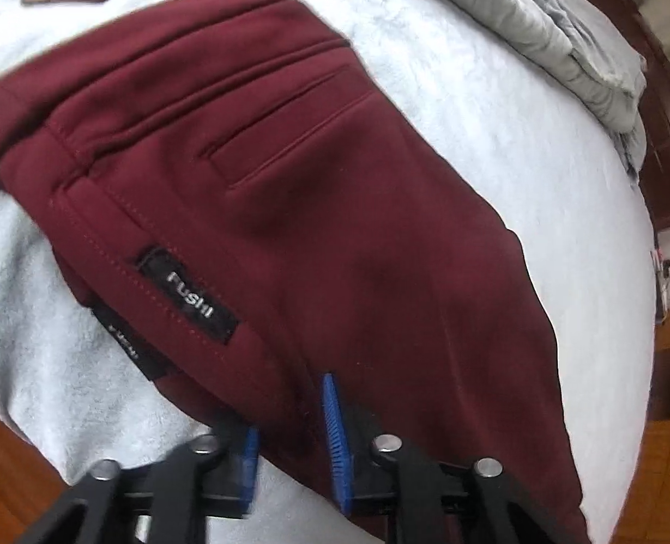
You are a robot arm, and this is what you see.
Q1. How far is it from the spot at pixel [237, 208] over to the spot at pixel [185, 396] (mm)?
A1. Approximately 89 mm.

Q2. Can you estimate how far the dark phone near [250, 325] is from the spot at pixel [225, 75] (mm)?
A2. I can't find the dark phone in this picture.

